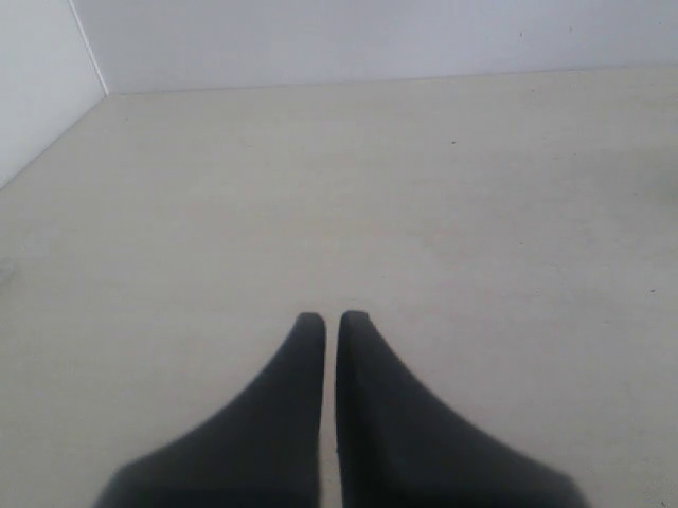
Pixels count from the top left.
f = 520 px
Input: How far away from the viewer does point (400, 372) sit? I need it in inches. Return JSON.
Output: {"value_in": 3.4}
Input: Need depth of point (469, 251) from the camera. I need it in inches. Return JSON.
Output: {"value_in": 14.8}
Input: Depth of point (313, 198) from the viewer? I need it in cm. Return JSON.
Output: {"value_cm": 46.1}
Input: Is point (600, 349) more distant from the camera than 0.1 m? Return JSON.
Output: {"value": true}
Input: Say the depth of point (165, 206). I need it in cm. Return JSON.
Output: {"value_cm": 48.6}
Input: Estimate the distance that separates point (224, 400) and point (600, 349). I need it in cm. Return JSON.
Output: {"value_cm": 21.4}
